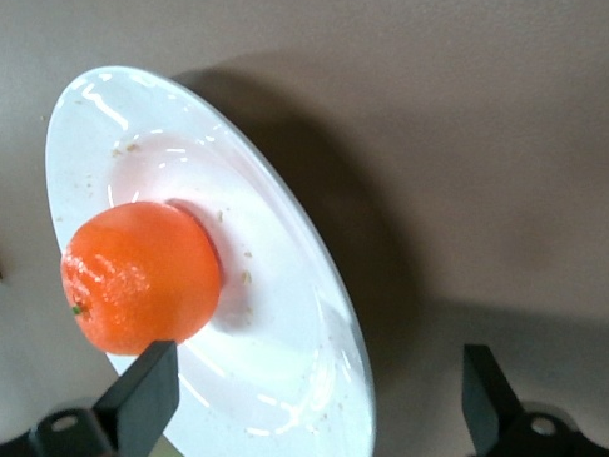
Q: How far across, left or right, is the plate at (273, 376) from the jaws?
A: Probably 29 mm left.
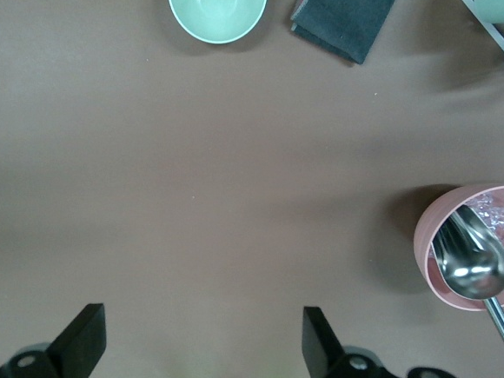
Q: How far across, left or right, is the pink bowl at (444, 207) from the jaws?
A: Probably 321 mm right.
